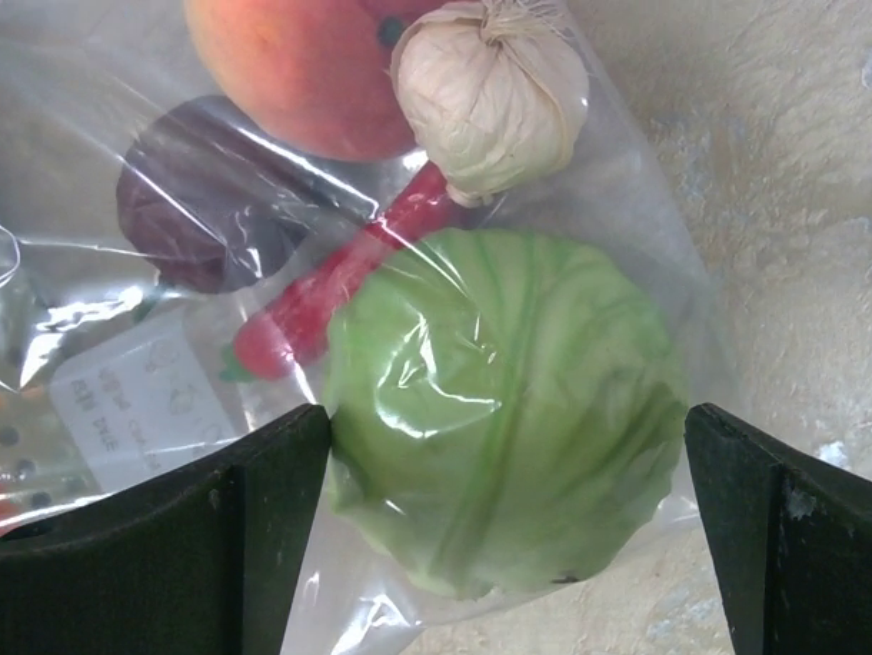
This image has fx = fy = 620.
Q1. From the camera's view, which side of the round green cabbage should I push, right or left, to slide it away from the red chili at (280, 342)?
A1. Left.

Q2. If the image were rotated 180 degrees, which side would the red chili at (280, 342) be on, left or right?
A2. Right.

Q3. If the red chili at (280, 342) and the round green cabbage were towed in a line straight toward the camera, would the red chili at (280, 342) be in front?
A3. No.

